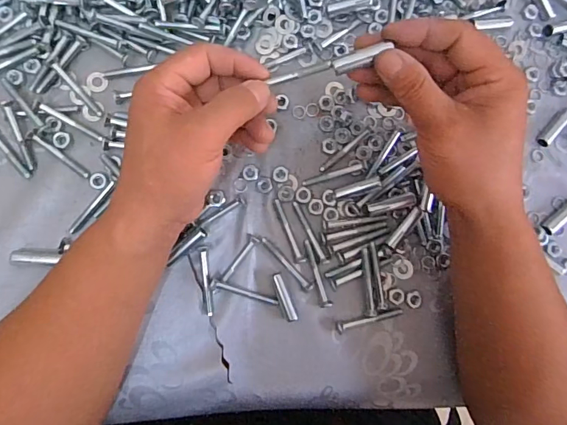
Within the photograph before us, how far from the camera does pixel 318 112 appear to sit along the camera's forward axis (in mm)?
369

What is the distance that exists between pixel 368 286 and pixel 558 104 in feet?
0.774

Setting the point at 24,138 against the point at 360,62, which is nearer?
the point at 360,62

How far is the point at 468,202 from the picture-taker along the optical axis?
0.903 feet

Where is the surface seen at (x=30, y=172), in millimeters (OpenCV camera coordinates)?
(-199, -32, 351)

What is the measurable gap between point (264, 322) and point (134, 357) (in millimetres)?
104

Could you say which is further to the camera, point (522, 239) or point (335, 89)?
point (335, 89)

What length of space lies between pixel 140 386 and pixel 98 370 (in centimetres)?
6.9

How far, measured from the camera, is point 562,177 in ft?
1.259

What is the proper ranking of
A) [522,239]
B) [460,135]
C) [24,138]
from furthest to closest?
[24,138]
[522,239]
[460,135]

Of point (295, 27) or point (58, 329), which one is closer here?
point (58, 329)

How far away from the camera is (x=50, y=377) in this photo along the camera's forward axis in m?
0.275

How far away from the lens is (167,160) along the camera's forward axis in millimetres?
256

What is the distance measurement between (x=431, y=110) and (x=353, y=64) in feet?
0.185

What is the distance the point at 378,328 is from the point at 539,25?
0.996 ft

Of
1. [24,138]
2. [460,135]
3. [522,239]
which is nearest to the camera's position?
[460,135]

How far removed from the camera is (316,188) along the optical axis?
0.365m

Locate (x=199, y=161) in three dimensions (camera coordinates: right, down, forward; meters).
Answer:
(-0.049, -0.030, 0.259)

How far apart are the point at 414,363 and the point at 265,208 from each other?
17.9 cm

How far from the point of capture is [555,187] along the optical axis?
1.262ft

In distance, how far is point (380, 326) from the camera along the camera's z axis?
369 mm

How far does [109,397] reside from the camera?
1.055 feet

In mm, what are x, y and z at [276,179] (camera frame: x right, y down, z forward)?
(-6, -28, 362)
